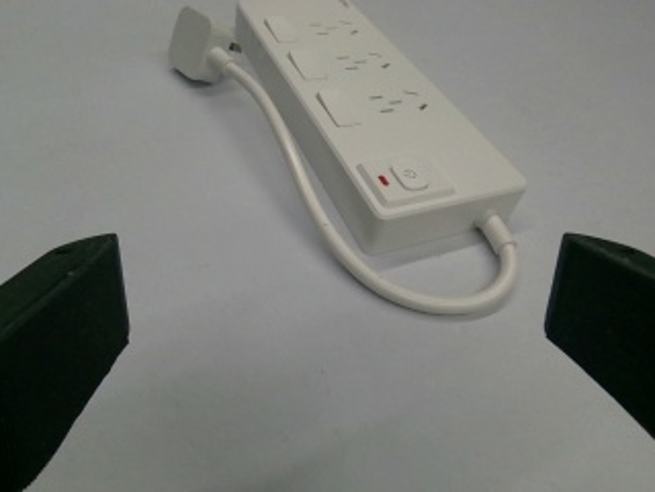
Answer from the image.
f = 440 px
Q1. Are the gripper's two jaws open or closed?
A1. Open, held apart

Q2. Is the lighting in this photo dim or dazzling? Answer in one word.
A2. Dim

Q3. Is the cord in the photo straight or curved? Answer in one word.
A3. Curved

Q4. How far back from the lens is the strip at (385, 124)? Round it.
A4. about 23 centimetres

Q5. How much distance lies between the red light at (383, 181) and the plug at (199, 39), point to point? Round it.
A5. about 14 centimetres

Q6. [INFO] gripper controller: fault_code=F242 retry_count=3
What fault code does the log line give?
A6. F242

